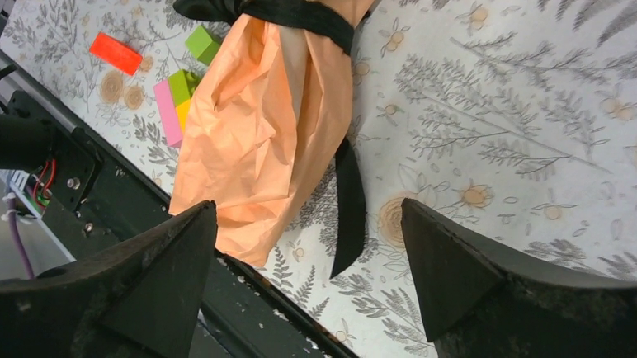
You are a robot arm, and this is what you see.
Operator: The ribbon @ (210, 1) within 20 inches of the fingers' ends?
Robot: yes
